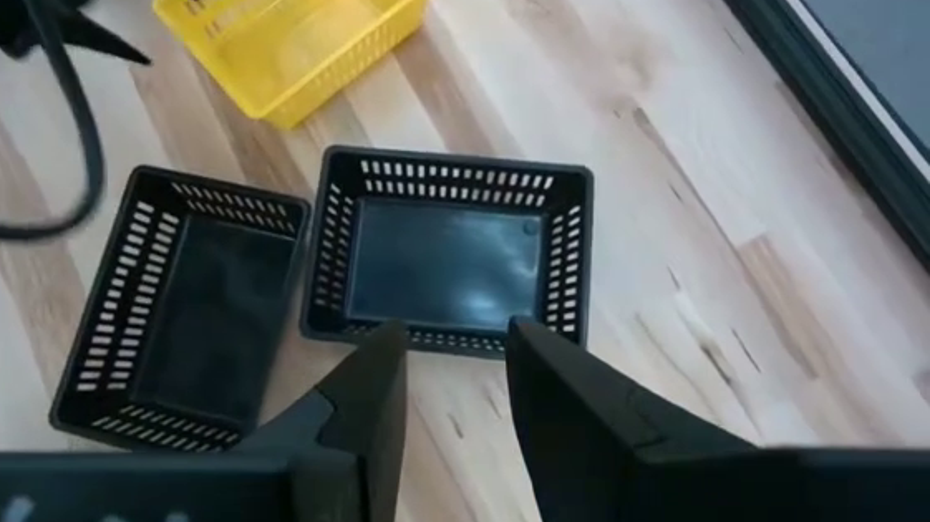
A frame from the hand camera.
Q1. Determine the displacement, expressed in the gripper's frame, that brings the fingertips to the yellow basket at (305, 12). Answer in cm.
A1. left 8.2 cm / up 8.1 cm / forward 33.6 cm

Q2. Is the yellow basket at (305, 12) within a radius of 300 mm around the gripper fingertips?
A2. nope

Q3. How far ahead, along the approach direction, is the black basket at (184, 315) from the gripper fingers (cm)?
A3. 21.9 cm

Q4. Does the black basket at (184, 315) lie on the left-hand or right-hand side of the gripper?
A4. left

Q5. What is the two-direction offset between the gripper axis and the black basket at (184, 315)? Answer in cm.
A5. left 15.4 cm / down 10.9 cm

